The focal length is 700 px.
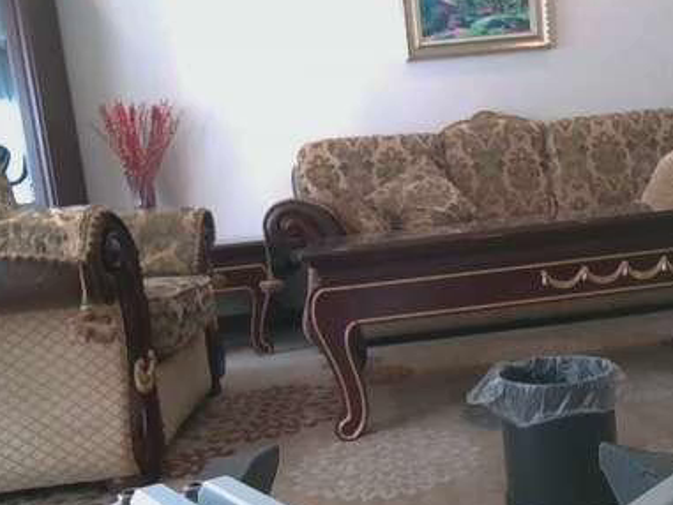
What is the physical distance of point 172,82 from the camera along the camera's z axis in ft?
12.62

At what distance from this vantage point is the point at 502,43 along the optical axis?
3.77 m

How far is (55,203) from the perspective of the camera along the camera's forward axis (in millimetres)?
3433

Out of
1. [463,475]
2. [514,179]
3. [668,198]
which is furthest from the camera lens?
[514,179]

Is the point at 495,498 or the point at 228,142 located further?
the point at 228,142

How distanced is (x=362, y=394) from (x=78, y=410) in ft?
2.24

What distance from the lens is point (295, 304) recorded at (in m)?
3.23

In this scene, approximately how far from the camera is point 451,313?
5.840ft

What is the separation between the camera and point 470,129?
11.781 feet

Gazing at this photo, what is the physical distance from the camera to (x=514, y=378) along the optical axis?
1353mm

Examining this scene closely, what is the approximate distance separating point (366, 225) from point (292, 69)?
1.21m

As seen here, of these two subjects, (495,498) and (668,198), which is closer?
(495,498)

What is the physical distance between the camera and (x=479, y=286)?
5.855 feet

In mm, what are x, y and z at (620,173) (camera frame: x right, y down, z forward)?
(1447, -401, 3448)

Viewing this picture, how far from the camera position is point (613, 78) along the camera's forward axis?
12.398ft

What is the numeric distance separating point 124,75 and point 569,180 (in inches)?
93.99

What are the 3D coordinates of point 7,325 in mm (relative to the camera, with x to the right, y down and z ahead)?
(-714, 163, 1584)

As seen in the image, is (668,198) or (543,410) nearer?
(543,410)

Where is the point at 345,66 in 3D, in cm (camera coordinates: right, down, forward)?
(5.6, -99.3, 381.5)

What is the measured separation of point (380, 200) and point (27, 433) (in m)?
2.08

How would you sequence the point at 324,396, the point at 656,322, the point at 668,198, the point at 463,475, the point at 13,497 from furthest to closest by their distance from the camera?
the point at 668,198 → the point at 656,322 → the point at 324,396 → the point at 13,497 → the point at 463,475

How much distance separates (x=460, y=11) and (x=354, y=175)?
43.65 inches

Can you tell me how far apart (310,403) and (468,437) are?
66.9cm
